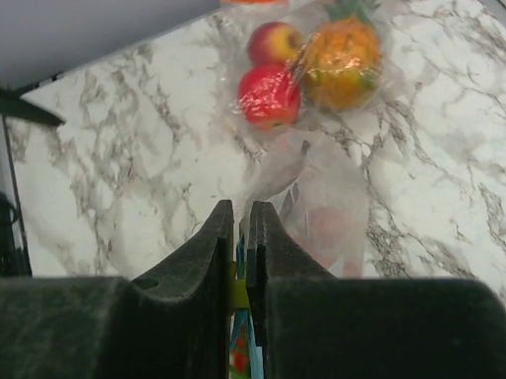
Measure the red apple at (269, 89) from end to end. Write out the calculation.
Actual size ~ 7.7 cm
Opposite edges: (269, 64), (269, 129)
Size in pixels = 129 - 64 = 65 px
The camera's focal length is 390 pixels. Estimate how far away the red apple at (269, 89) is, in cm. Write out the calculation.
Distance = focal length * actual size / size in pixels = 390 * 7.7 / 65 = 46.2 cm
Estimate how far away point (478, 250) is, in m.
0.43
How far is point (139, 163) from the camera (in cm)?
51.2
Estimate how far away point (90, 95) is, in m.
0.56
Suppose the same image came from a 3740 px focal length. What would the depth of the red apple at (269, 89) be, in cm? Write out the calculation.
Distance = focal length * actual size / size in pixels = 3740 * 7.7 / 65 = 443.0 cm
